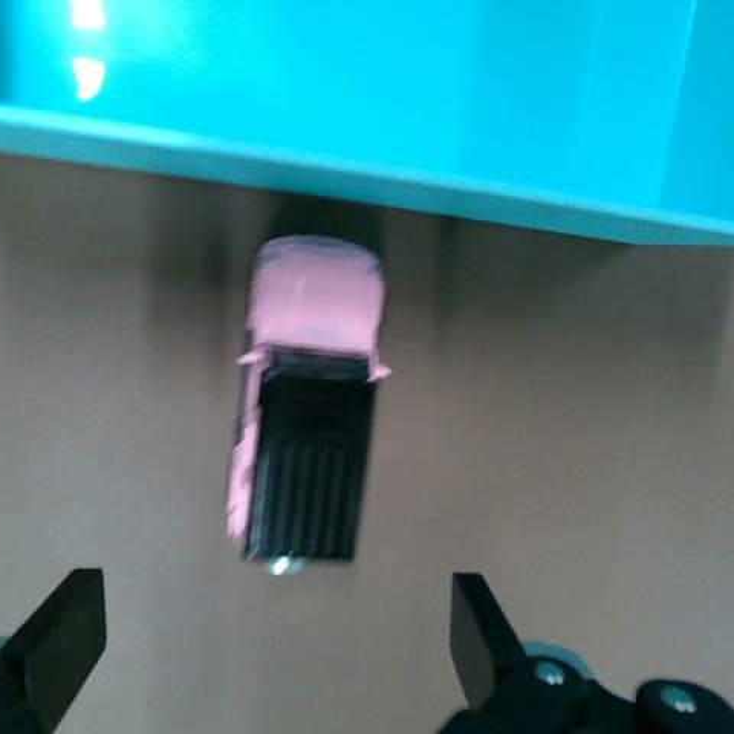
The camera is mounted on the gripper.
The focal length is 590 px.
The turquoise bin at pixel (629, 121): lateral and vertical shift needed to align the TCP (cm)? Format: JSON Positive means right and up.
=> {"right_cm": 16.2, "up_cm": 16.5}
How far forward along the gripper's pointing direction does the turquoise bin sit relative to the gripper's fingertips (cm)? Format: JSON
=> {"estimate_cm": 14.1}
